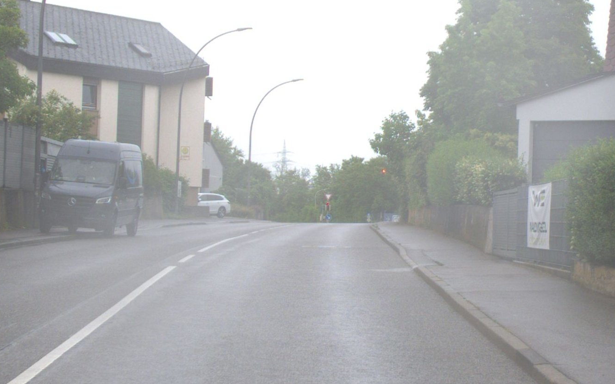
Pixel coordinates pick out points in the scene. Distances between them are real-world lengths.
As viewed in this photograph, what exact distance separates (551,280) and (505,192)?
967 centimetres

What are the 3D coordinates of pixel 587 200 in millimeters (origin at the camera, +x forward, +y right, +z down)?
(20121, 3567, 112)

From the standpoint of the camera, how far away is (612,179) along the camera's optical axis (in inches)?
732

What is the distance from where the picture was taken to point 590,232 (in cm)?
1958

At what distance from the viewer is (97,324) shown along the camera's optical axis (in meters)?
16.7

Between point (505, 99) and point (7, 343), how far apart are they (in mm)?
32987

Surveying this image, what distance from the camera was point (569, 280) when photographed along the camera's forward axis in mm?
22300

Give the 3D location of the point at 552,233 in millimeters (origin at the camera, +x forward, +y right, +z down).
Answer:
(24391, 3770, 638)

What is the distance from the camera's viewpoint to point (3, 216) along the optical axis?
134ft

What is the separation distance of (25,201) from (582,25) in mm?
30878

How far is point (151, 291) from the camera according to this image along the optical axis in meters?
21.1

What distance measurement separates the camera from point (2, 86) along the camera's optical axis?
3965 centimetres

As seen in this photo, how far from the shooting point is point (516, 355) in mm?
13628

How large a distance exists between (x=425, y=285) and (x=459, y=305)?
407cm

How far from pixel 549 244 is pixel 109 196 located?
775 inches

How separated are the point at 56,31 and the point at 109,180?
543cm

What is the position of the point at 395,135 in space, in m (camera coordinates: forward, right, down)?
(72.28, 3.99, -2.57)

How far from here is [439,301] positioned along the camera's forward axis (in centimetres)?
2022
